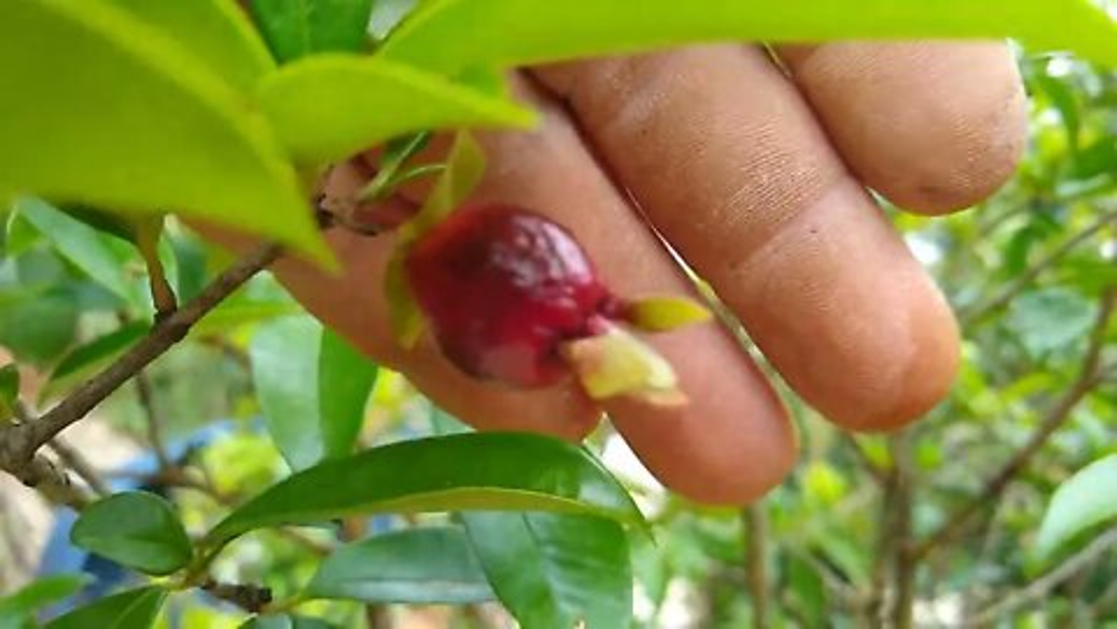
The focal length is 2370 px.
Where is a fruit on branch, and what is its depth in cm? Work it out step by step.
Location: (536, 306)
Edge pixels: (410, 248), (673, 373)
Size in pixels = √((673 − 410)² + (373 − 248)²) = 291 px
Physical size ≈ 3.2 cm
Distance from the camera = focal length × physical size ÷ size in pixels = 2370 × 3.2 ÷ 291 = 26.1 cm
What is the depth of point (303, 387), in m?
0.384
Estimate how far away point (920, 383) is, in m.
0.344
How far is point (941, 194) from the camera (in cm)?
33.8
